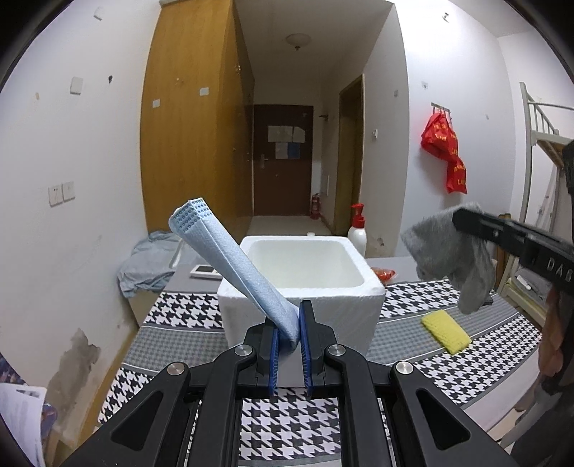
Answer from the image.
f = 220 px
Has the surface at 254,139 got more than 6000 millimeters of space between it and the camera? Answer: nope
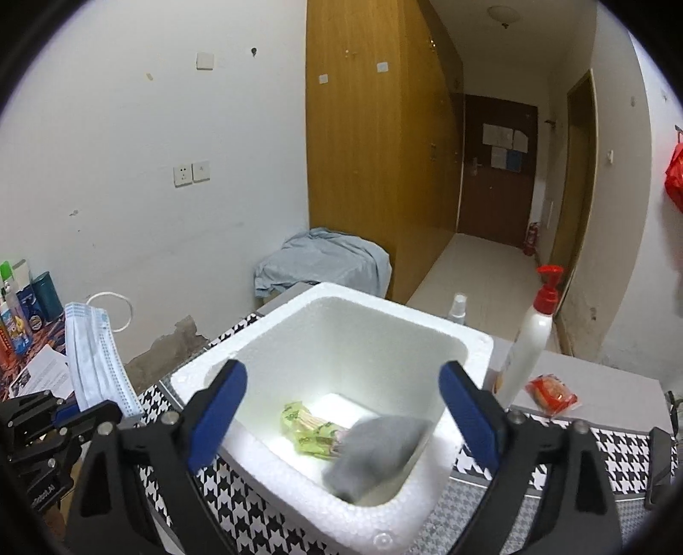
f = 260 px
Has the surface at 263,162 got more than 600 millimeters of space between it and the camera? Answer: yep
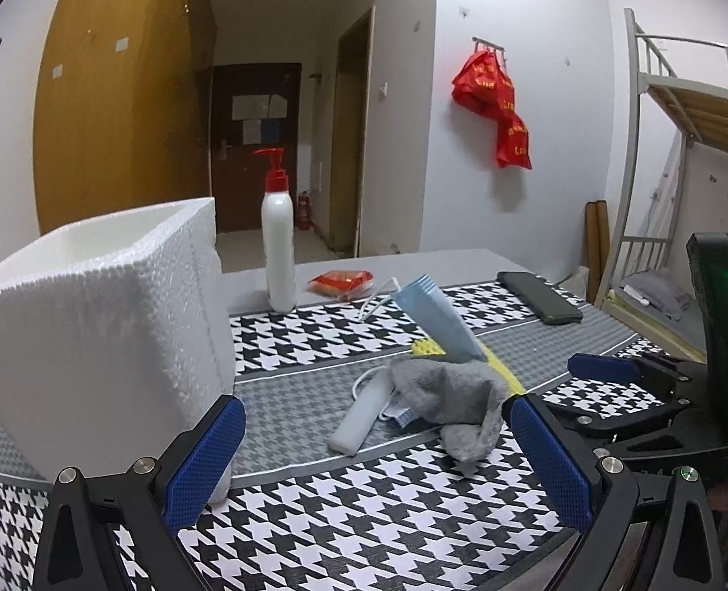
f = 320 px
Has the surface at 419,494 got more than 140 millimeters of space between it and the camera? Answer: yep
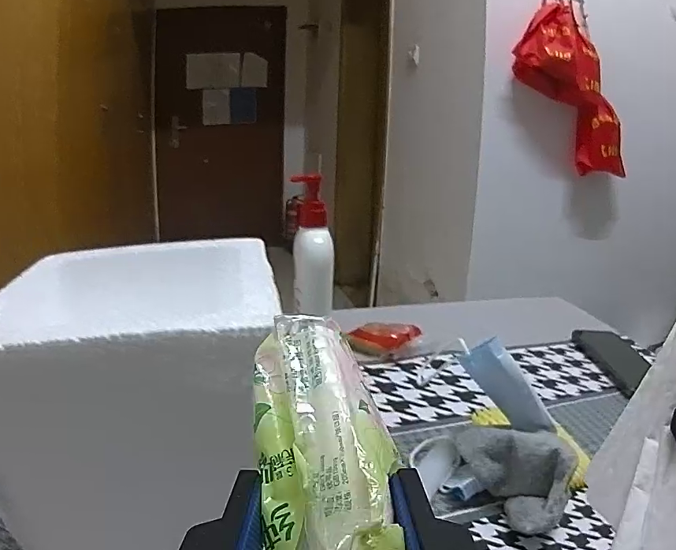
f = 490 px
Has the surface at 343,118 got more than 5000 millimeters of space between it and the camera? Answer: nope
